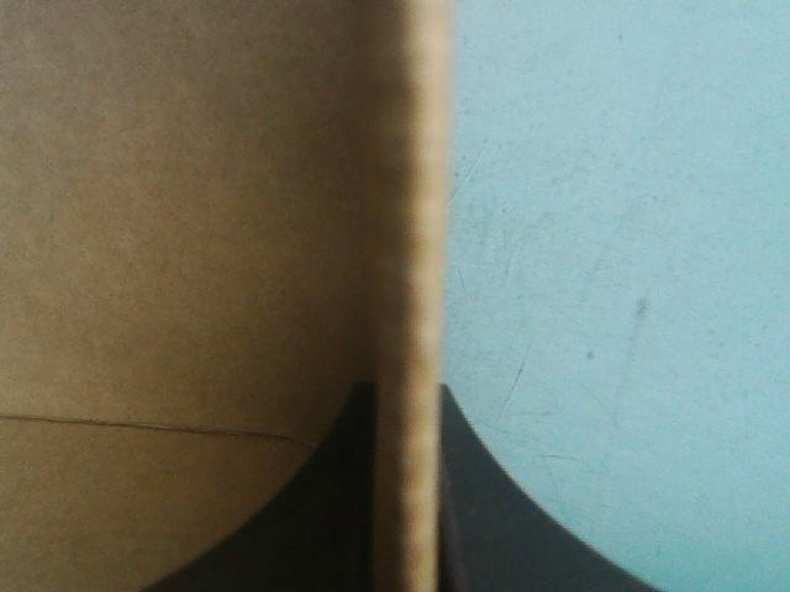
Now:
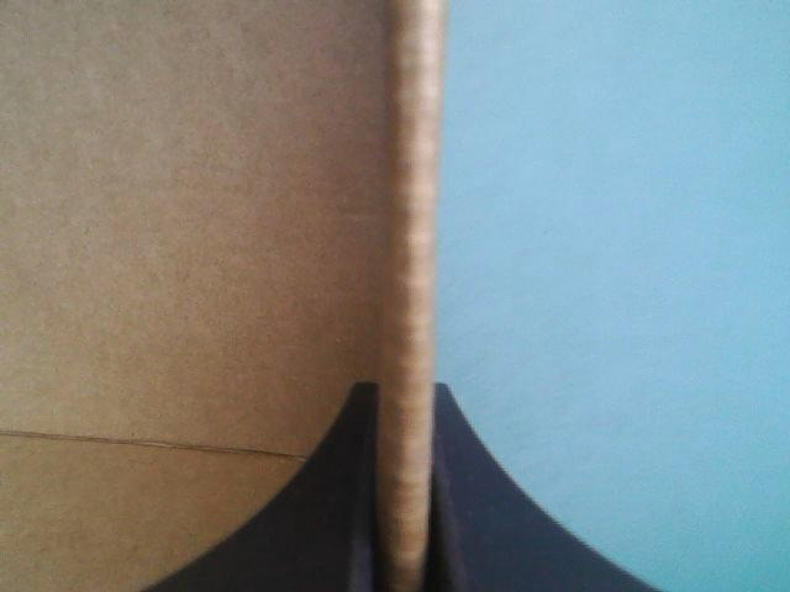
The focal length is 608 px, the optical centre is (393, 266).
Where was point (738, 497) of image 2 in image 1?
out of view
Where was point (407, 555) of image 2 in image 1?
moved
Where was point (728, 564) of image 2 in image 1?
out of view
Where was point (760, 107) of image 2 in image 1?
out of view
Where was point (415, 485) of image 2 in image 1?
moved
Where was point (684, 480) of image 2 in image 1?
out of view
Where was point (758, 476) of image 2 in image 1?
out of view
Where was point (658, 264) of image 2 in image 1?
out of view
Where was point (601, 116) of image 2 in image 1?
out of view
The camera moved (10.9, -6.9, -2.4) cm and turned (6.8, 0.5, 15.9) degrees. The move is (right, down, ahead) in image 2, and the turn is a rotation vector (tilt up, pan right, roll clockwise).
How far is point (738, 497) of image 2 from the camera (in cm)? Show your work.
Match in image 1: out of view, so can't triangulate
Estimated depth ≈ 35.1 cm
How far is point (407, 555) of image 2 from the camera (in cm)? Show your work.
Match in image 1: it moved, so can't triangulate
Estimated depth ≈ 8.2 cm
